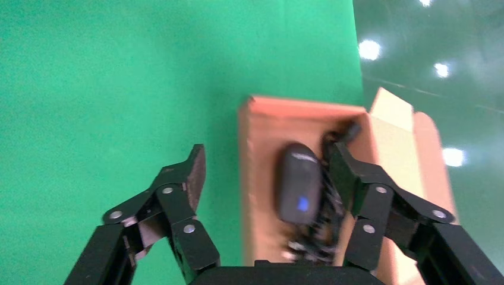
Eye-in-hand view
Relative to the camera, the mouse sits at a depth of 0.322 m.
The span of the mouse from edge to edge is 0.056 m.
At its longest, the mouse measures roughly 0.102 m.
